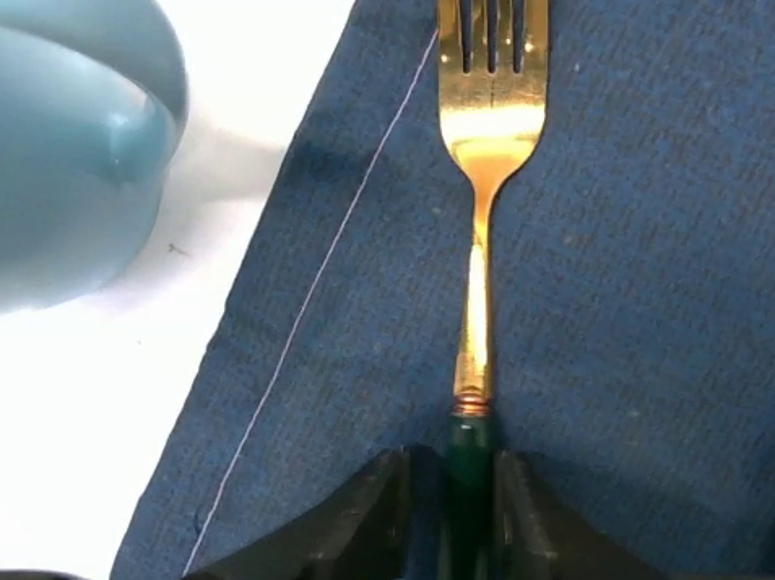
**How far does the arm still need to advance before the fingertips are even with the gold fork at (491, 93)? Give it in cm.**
5.6cm

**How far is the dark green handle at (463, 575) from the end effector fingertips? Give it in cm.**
2.5cm

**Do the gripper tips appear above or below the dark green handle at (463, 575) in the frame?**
above

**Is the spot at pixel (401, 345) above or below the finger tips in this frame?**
above

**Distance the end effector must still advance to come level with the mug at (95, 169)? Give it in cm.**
2.6cm

